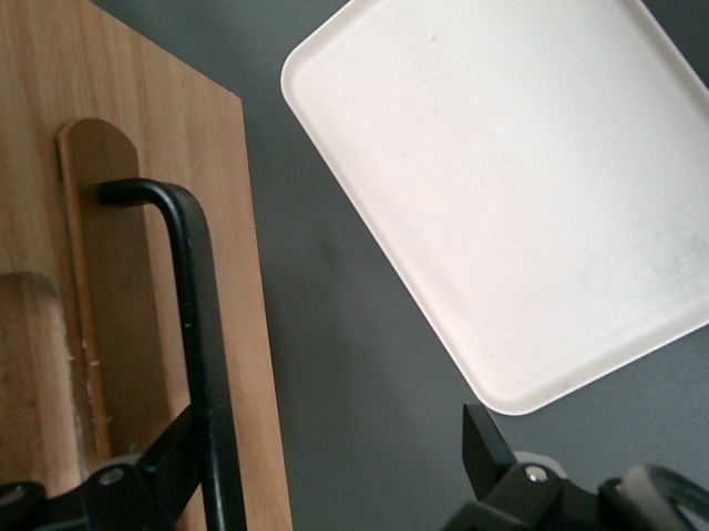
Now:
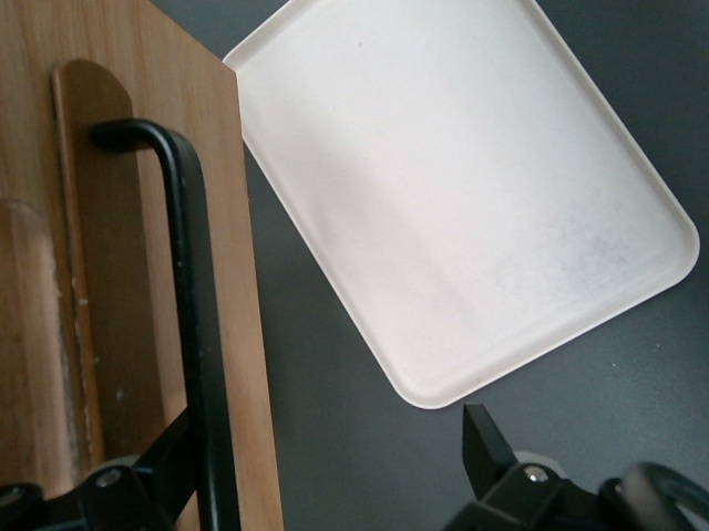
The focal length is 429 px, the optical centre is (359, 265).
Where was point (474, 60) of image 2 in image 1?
[560, 52]
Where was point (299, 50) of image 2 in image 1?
[369, 45]
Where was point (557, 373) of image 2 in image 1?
[649, 377]
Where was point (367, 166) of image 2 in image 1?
[443, 166]
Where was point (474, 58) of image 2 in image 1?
[560, 50]
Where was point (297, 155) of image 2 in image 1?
[368, 155]
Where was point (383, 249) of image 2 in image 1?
[462, 252]
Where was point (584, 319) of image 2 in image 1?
[679, 322]
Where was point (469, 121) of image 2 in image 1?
[554, 117]
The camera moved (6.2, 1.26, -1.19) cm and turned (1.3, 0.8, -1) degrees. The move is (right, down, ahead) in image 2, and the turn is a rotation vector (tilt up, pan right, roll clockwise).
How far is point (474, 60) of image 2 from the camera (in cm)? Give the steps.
Same point in image 1: (560, 52)
Lens distortion: small
Corrected for the turn = (560, 52) rotated by (-1.3, -0.8, 1) degrees = (554, 69)
Disparity in x = 554 - 474 = 80 px
Pixels from centre = 554 - 359 = 195 px
Depth = (focal length · move right - pixels from centre · move ahead) / disparity = (429 · 6.2 - 195 · (-1.19)) / 80 = (2659.8 - (-232.05)) / 80 = 2891.85 / 80 = 36.1 cm
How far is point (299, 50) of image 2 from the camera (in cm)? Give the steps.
Same point in image 1: (369, 45)
Lens distortion: small
Corrected for the turn = (369, 45) rotated by (-1.3, -0.8, 1) degrees = (367, 57)
Disparity in x = 367 - 299 = 68 px
Pixels from centre = 367 - 359 = 8 px
Depth = (focal length · move right - pixels from centre · move ahead) / disparity = (429 · 6.2 - 8 · (-1.19)) / 68 = (2659.8 - (-9.52)) / 68 = 2669.32 / 68 = 39.3 cm
